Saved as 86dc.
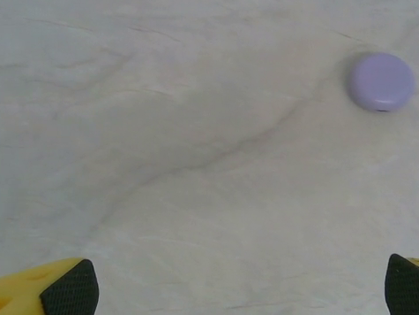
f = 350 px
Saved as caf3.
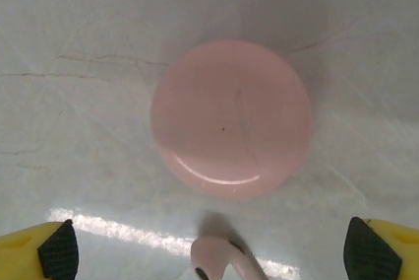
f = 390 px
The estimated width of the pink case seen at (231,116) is 0.049 metres.
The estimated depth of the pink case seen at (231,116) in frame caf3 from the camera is 0.112 metres.
